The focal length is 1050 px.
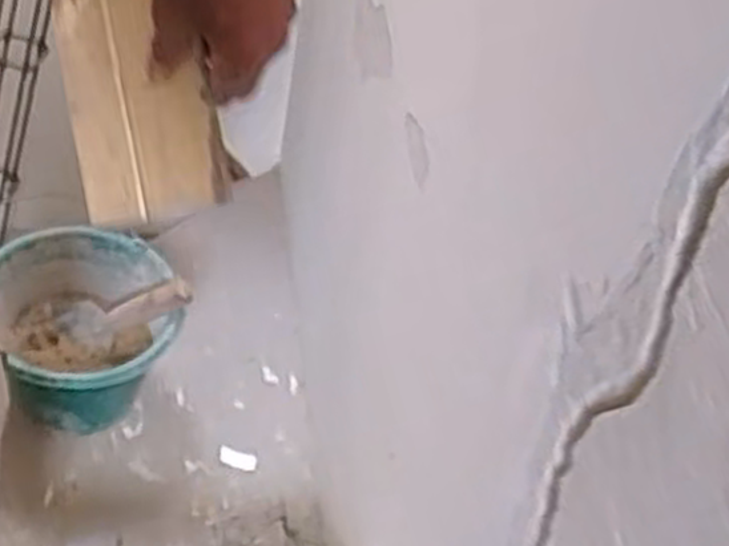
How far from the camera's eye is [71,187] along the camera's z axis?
148.9cm

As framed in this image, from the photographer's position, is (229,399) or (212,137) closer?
(212,137)

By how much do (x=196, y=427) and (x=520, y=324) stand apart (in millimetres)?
795

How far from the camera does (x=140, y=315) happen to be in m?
1.324

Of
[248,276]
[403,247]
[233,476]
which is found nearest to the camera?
[403,247]

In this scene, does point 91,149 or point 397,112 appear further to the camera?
point 397,112

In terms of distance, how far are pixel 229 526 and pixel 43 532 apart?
0.226 metres

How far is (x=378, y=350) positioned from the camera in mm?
1071

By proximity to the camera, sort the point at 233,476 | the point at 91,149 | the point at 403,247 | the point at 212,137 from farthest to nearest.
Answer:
the point at 233,476 → the point at 403,247 → the point at 91,149 → the point at 212,137

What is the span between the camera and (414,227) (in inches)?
37.12

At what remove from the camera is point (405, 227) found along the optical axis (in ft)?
3.196

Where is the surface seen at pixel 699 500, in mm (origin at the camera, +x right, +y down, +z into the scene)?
(131, 90, 487)

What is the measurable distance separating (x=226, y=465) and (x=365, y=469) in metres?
0.319

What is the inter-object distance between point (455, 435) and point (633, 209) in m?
0.319

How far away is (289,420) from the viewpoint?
57.14 inches

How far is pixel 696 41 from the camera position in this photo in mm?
489

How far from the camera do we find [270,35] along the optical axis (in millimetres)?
584

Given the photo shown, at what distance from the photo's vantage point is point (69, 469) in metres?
1.339

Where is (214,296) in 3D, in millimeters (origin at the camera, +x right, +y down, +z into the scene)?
(-225, 37, 1578)

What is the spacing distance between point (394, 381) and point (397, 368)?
16 mm

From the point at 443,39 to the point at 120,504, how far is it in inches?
29.47

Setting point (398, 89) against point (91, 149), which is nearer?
point (91, 149)

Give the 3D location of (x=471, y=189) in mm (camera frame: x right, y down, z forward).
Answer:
(74, -63, 802)
